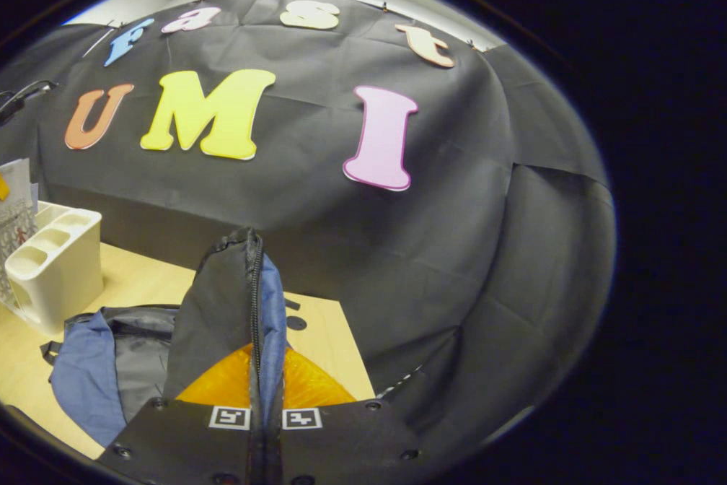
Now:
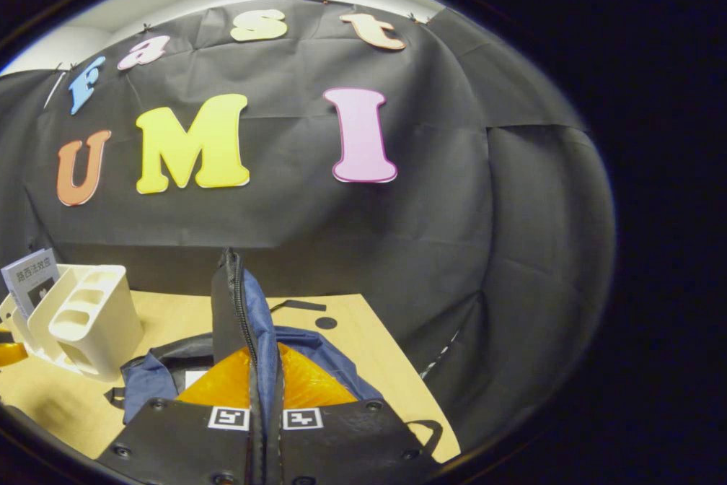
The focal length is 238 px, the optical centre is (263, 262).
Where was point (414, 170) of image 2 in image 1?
[427, 188]
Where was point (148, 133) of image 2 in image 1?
[167, 92]
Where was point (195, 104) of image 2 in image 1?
[222, 73]
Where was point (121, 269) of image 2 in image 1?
[97, 217]
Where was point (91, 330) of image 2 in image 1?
[43, 272]
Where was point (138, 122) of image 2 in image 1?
[162, 81]
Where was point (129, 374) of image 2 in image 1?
[71, 329]
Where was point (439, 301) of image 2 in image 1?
[415, 327]
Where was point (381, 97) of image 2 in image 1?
[413, 106]
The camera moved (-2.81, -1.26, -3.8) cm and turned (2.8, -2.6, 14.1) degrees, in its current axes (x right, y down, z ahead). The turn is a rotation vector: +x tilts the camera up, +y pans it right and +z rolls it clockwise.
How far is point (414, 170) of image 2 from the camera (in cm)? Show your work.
Match in image 1: (427, 188)
Lens distortion: too large to triangulate
Depth ≈ 47.8 cm
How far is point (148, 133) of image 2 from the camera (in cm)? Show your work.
Match in image 1: (167, 92)
Lens distortion: too large to triangulate
Depth ≈ 56.8 cm
